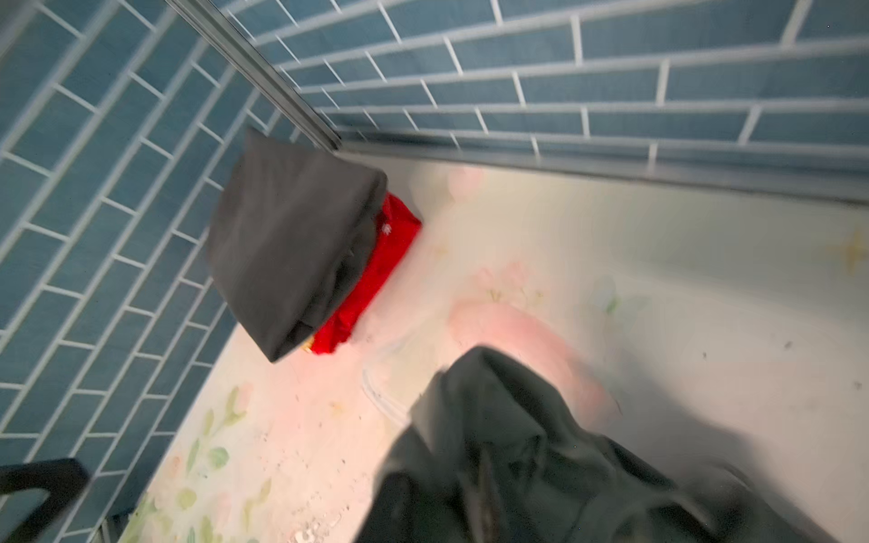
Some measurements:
**Question:** How far forward must the end effector still travel before its fingertips draw level with the cloth at (399, 227)?
**Answer:** 31.1 cm

**Question:** Checking alignment with the cloth at (399, 227): does the arm go left or right?
**Answer:** Left

